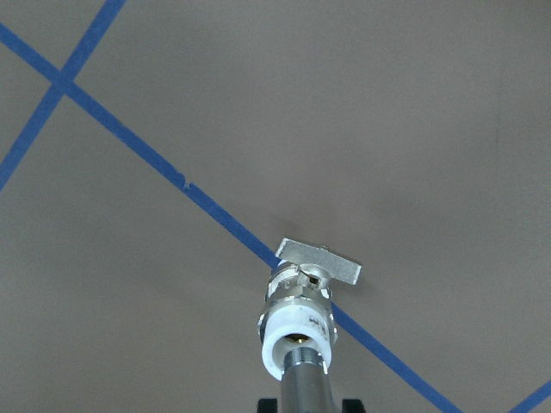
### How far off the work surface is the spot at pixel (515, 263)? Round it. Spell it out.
Zero centimetres

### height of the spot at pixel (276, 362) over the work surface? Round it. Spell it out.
Nine centimetres

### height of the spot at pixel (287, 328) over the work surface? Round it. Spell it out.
Eight centimetres

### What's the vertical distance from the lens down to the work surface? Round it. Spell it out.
Twenty-six centimetres

